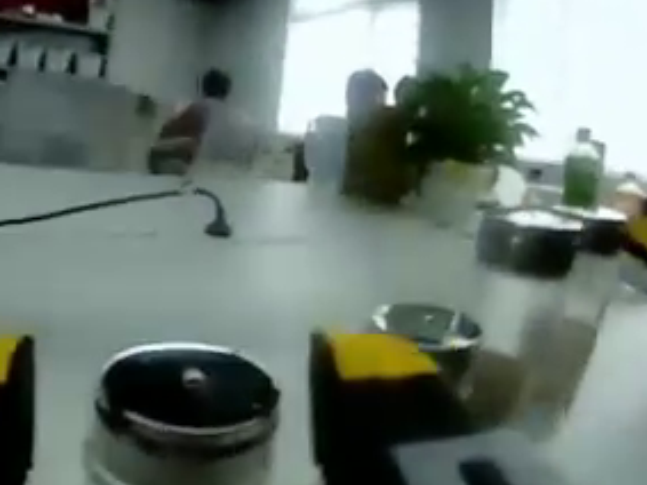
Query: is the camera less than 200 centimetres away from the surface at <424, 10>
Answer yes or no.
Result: No
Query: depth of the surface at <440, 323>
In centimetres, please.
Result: About 16.8 centimetres
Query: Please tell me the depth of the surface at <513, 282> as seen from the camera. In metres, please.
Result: About 0.210 metres
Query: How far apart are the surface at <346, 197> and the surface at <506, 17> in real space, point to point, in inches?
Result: About 82.3 inches
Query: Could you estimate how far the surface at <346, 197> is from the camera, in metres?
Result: About 1.293 metres
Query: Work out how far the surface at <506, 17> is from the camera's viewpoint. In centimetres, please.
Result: About 259.8 centimetres
